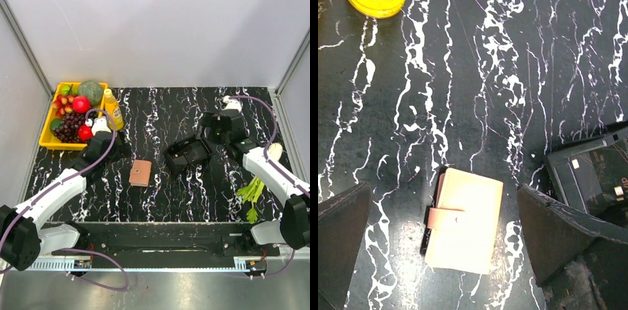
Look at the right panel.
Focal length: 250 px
Must the end effector translate rightward to align with the dark card seen at (609, 184)? -> Yes
If the end effector travels 8.7 centimetres straight along where it's pointed, does it stop short of the dark card seen at (609, 184)? -> Yes
